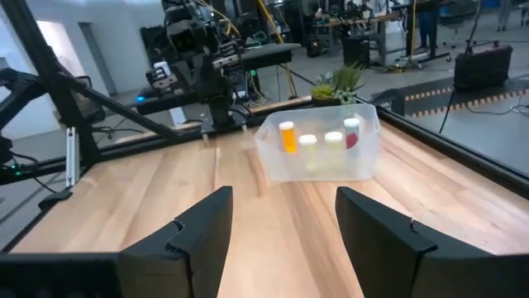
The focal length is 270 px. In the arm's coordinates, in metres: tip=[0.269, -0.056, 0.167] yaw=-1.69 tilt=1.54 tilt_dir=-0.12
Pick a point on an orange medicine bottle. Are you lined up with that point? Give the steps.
Orange medicine bottle: pixel (285, 125)
Where the gripper would land if it went straight down: below the picture
Error right in the picture ~ 0.017 m
Error up in the picture ~ 0.401 m
Picture right, in the arm's axes = (cos(yaw), sin(yaw)) = (cos(-1.69), sin(-1.69)) = (-0.119, -0.993)
Picture up, in the arm's axes = (-sin(yaw), cos(yaw)) = (0.993, -0.119)
Move = error right * picture right + error up * picture up = 0.017 * (-0.119, -0.993) + 0.401 * (0.993, -0.119) = (0.396, -0.065) m
Goal = tip + move = (0.269, -0.056) + (0.396, -0.065) = (0.665, -0.121) m
Length of the move = sqrt(0.396**2 + (-0.065)**2) = 0.401 m
Lined up (within 0.02 m)? 0.401 >= 0.02, so no
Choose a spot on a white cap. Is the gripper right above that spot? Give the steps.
White cap: pixel (333, 136)
Where the gripper would land if it went straight down: below the picture
Error right in the picture ~ 0.087 m
Error up in the picture ~ 0.312 m
Picture right, in the arm's axes = (cos(yaw), sin(yaw)) = (cos(-1.69), sin(-1.69)) = (-0.119, -0.993)
Picture up, in the arm's axes = (-sin(yaw), cos(yaw)) = (0.993, -0.119)
Move = error right * picture right + error up * picture up = 0.087 * (-0.119, -0.993) + 0.312 * (0.993, -0.119) = (0.299, -0.124) m
Goal = tip + move = (0.269, -0.056) + (0.299, -0.124) = (0.568, -0.180) m
Length of the move = sqrt(0.299**2 + (-0.124)**2) = 0.324 m
Lined up (within 0.02 m)? 0.324 >= 0.02, so no
